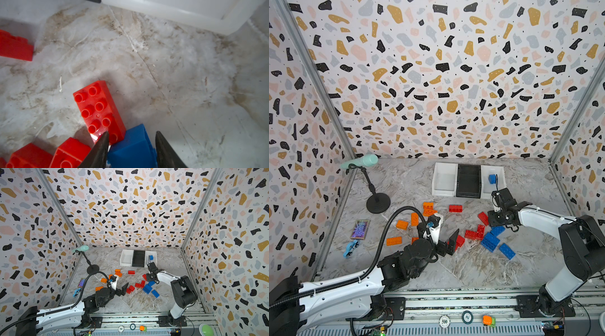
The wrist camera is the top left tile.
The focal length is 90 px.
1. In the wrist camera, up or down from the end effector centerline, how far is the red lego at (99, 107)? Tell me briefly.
Shift 2 centimetres up to line up.
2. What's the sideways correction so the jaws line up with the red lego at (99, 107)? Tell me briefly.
3 centimetres left, more or less.
